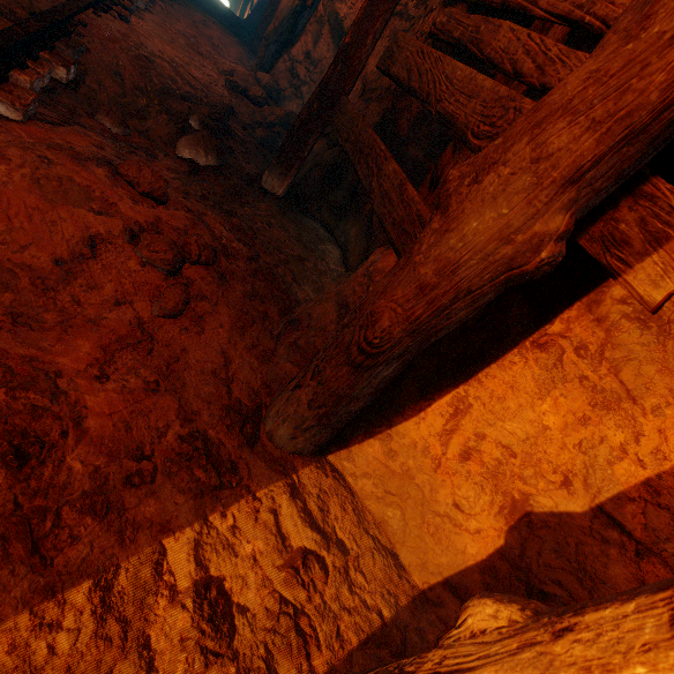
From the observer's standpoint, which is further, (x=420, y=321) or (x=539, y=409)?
(x=539, y=409)

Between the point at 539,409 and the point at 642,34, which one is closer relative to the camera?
the point at 642,34

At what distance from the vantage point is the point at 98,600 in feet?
3.21

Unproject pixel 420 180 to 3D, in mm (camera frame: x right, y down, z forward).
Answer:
(625, -1170, 2796)

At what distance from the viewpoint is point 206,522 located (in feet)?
4.32

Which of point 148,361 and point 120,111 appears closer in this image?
point 148,361

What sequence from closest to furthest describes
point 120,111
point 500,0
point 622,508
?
point 622,508, point 500,0, point 120,111

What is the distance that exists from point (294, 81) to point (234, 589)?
6.60 metres

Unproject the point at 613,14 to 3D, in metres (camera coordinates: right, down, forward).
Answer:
(0.92, -1.07, 1.26)

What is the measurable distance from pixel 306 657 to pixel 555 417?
3.95ft

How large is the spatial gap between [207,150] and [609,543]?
3444 mm

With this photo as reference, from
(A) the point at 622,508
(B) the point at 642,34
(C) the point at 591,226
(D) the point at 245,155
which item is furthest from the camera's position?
(D) the point at 245,155

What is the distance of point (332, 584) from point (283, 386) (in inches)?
35.1

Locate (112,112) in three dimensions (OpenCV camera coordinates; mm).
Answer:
(-1597, -1594, 2616)

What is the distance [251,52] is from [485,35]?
294 inches

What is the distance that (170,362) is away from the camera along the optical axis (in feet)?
5.48

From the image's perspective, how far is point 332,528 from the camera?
61.2 inches

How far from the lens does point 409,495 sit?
1.66 meters

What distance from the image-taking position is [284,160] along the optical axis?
3345 millimetres

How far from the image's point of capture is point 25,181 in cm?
161

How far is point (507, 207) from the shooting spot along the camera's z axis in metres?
1.04

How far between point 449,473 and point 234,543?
90cm

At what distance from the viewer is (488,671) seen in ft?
2.35
